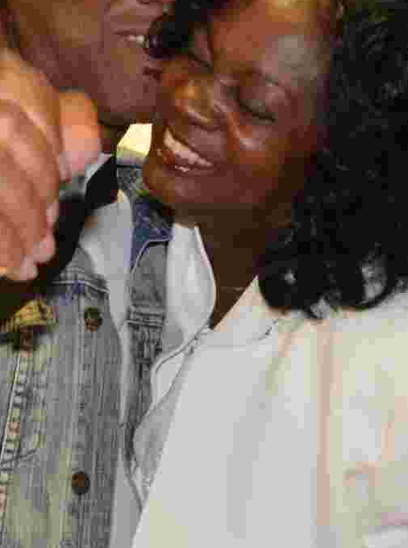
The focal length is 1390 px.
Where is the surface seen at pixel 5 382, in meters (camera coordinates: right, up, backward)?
(-0.27, -0.14, -1.85)

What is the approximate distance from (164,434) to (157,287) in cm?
26

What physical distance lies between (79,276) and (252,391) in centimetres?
29

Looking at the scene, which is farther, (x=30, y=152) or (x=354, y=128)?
(x=354, y=128)

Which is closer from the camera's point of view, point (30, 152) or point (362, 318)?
point (30, 152)

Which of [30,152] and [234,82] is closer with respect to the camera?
[30,152]

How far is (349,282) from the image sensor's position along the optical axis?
190cm

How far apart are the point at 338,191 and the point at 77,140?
0.94m

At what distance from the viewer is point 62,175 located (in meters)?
1.06

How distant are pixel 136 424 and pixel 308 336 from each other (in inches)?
11.3

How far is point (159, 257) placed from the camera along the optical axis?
2.12m

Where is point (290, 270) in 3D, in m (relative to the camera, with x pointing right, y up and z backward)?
(0.12, 0.00, -1.94)

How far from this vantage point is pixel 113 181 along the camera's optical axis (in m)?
2.14

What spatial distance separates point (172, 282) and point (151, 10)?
0.47 meters

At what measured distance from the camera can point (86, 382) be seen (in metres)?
1.92

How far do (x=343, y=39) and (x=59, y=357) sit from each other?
23.1 inches

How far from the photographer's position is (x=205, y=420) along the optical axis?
1.91 metres

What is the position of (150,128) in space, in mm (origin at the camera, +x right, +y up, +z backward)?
(-98, 266, -2551)

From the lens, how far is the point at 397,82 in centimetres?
192

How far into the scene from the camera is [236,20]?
1.97m

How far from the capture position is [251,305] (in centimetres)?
196
